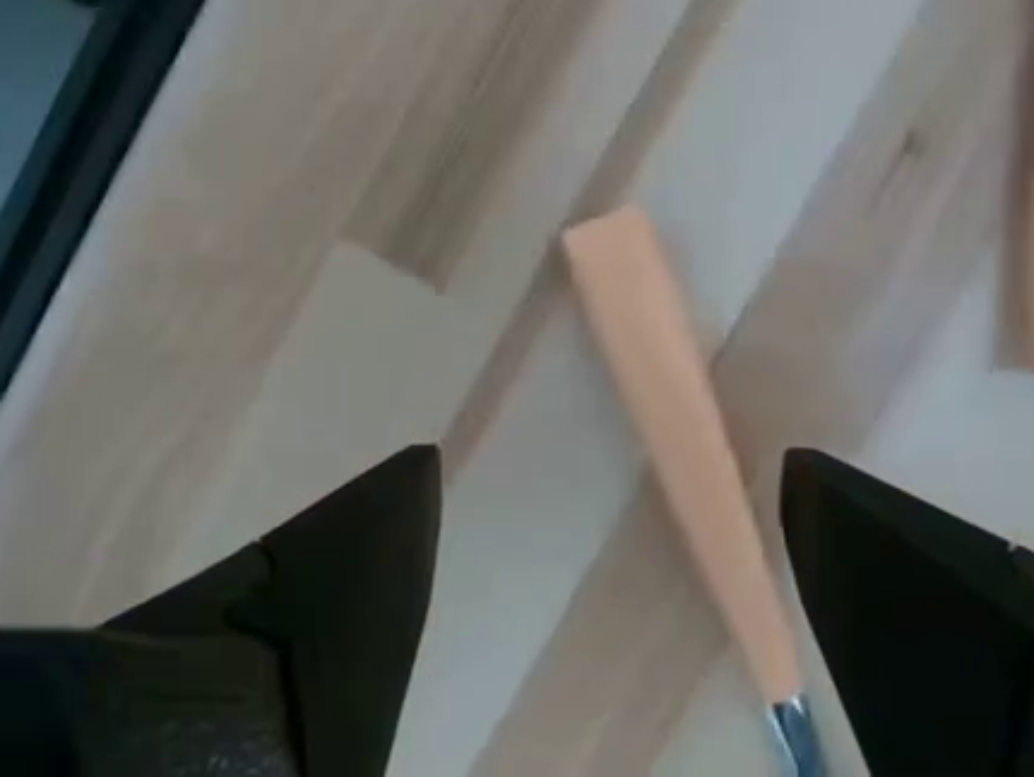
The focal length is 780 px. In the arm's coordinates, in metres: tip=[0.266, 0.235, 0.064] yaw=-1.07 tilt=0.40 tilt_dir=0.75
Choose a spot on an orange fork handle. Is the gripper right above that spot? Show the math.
Orange fork handle: pixel (672, 441)
Where the gripper would land: (617, 439)
Offset right in the image ≈ 0.012 m
Offset up in the image ≈ 0.000 m
Image right, in the arm's axes = (cos(yaw), sin(yaw)) = (cos(-1.07), sin(-1.07)) = (0.480, -0.877)
Image up, in the arm's axes = (-sin(yaw), cos(yaw)) = (0.877, 0.480)
Move = offset right × image right + offset up × image up = 0.012 × (0.480, -0.877) + 0.000 × (0.877, 0.480) = (0.006, -0.011) m
Target = tip + move = (0.266, 0.235) + (0.006, -0.011) = (0.272, 0.224) m
Length of the move = √(0.006² + (-0.011)²) = 0.013 m
Lined up (within 0.02 m)? 0.013 < 0.02, so yes
